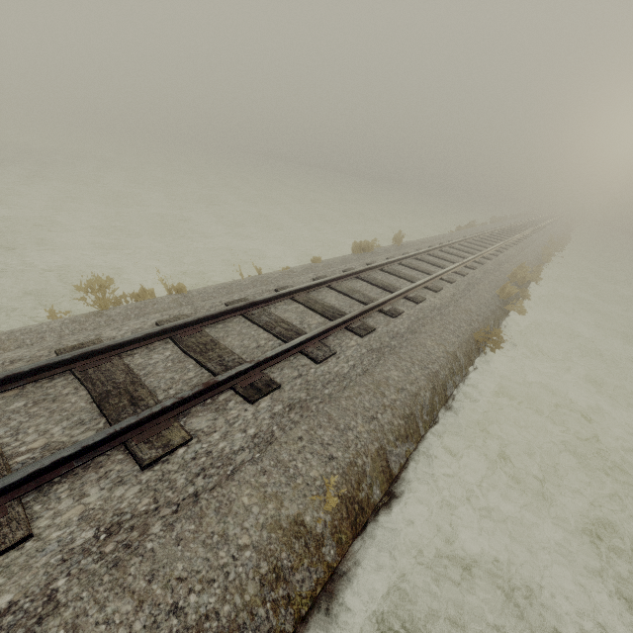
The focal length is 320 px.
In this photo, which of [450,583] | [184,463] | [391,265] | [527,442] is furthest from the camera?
[391,265]

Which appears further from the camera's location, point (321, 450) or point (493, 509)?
point (493, 509)

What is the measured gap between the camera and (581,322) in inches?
516

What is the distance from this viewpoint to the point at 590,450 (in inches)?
255

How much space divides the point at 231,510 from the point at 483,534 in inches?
144

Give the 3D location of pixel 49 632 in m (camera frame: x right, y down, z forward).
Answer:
(-1.86, 2.21, 2.21)

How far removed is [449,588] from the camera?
3.80 meters

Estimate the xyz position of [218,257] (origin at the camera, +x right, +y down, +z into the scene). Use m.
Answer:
(-3.88, -2.32, 12.49)

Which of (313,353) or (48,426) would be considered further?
(313,353)

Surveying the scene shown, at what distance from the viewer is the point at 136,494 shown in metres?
2.99

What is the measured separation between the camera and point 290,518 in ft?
10.4

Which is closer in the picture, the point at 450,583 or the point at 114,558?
the point at 114,558

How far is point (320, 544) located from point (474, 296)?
29.6 feet

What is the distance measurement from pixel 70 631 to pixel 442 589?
12.3ft

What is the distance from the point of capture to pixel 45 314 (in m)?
7.05

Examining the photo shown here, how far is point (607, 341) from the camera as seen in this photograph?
11.8 meters

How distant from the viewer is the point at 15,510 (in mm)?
2637

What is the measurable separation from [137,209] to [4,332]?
13429mm

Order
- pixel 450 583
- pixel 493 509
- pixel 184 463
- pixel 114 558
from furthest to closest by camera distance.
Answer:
1. pixel 493 509
2. pixel 450 583
3. pixel 184 463
4. pixel 114 558

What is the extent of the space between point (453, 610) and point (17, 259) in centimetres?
1245
